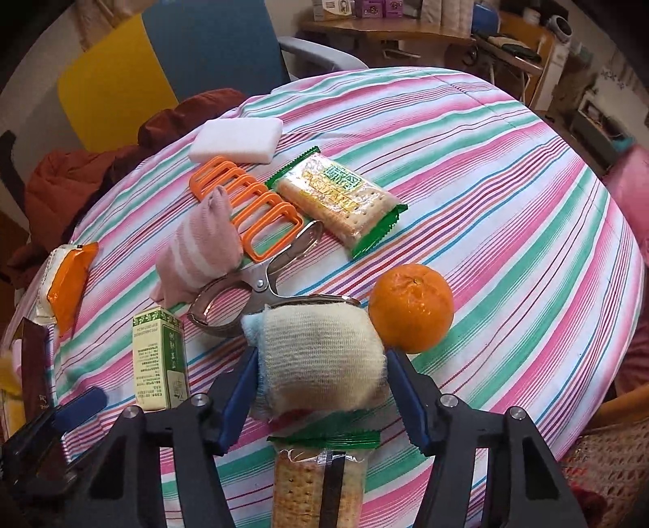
Estimate the camera's range to the striped tabletop at <487, 171>. (Unit: metres)

0.190

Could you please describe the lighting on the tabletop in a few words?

Bright, soft and fairly even

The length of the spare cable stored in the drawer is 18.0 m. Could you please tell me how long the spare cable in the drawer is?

The spare cable in the drawer is 18.0 m long.

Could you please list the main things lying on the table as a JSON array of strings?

["white block", "orange plastic object with open loops", "snack packet with green ends", "pink rolled sock", "scissors", "orange fruit", "cream rolled sock", "green and cream box", "clear cracker packet with a green end", "orange and white packet"]

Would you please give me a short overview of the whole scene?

A round table with a colourful striped covering holds an assortment of small items, including packaged snacks, rolled socks, scissors and an orange fruit. Dark gripper fingers reach in from the bottom of the view. Behind the table are a blue and yellow chair back, a rust-coloured cloth or garment and other furniture.

